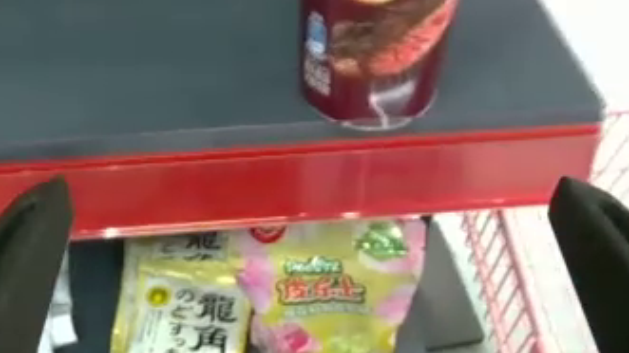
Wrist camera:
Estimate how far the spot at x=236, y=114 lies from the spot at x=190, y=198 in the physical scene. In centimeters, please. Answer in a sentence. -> They're about 4.5 cm apart.
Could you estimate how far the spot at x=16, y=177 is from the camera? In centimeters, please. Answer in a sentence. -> That's 27.2 cm.
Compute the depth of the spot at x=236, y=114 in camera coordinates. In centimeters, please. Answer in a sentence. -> The camera is 29.1 cm from the spot at x=236, y=114.
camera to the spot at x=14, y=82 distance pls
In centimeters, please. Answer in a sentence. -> Its depth is about 30.7 cm.
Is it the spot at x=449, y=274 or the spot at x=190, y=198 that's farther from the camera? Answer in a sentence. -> The spot at x=449, y=274 sits farther back.
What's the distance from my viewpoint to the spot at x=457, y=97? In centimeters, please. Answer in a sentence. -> The depth is 30.2 cm.
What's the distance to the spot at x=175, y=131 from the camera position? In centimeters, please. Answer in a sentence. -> I'd say 28.1 cm.
